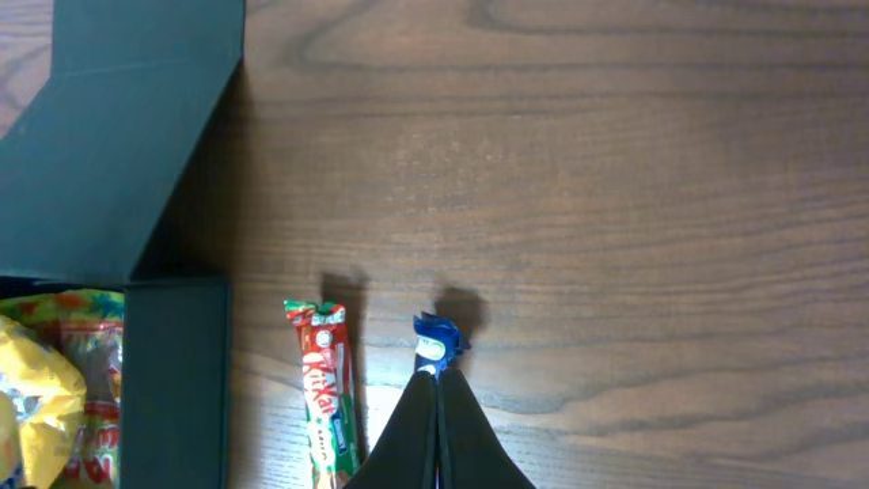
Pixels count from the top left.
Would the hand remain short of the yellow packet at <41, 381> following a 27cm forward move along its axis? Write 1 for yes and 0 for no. 0
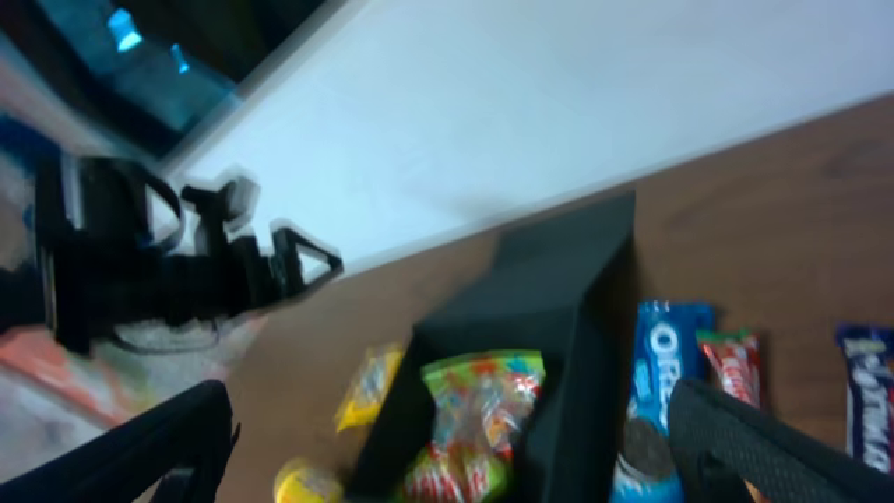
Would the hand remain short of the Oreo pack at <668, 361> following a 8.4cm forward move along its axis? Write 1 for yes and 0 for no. 1
